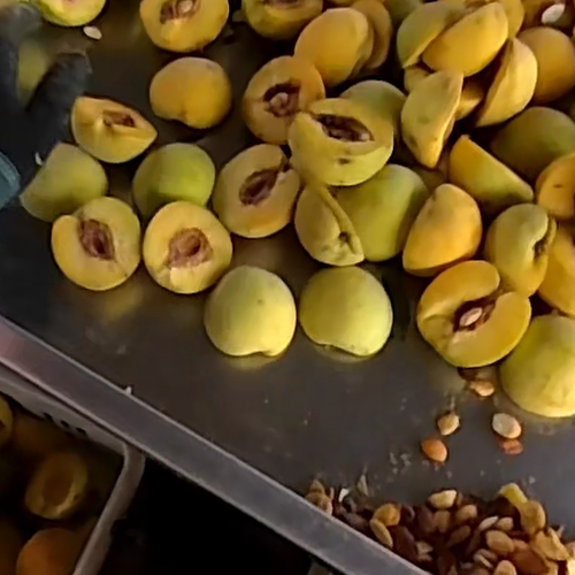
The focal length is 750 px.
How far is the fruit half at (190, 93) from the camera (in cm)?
54.7
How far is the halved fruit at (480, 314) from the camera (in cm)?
46.3
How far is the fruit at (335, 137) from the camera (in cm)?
48.4
